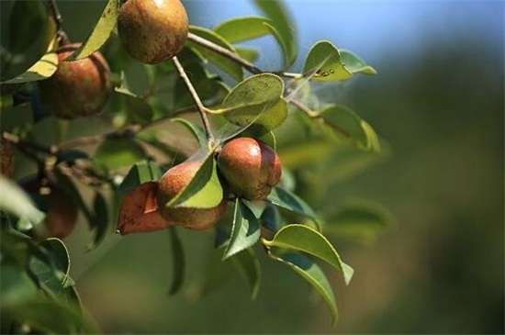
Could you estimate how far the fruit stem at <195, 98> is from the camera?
~60.3 cm

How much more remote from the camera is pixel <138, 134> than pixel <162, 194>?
~18.8 cm

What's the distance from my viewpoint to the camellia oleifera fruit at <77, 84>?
~65.2 cm

